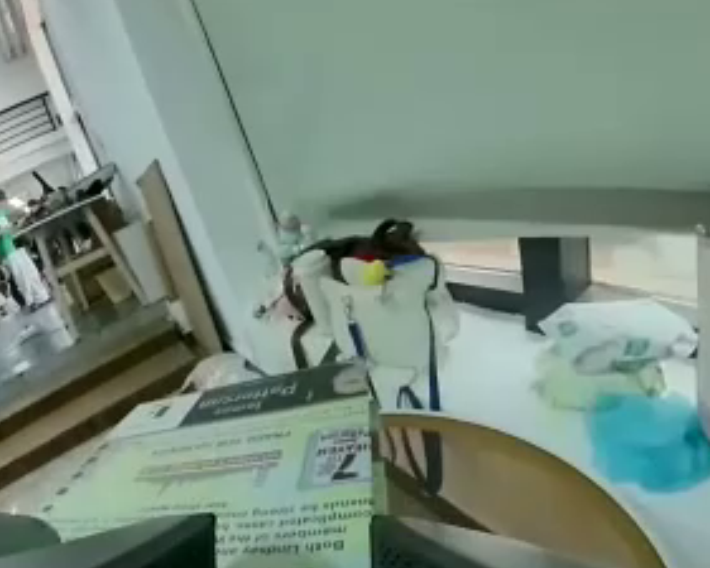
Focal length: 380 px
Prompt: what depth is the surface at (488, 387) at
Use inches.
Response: 23.1

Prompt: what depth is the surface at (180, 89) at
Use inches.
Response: 41.8

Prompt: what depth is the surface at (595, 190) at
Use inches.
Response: 18.1

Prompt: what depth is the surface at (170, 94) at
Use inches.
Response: 41.2

